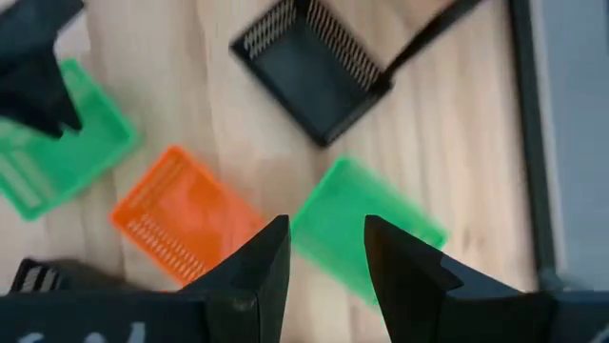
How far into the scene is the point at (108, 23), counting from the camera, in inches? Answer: 15.2 inches
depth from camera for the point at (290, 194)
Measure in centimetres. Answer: 39.4 centimetres
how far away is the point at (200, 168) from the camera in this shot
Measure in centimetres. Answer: 35.6 centimetres
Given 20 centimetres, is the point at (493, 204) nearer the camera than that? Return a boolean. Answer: false
